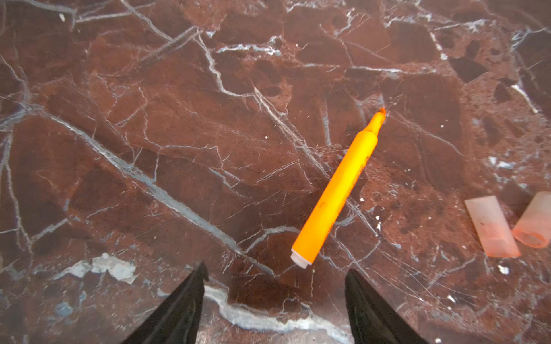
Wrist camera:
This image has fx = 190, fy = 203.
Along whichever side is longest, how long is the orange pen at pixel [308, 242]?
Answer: 12.4 centimeters
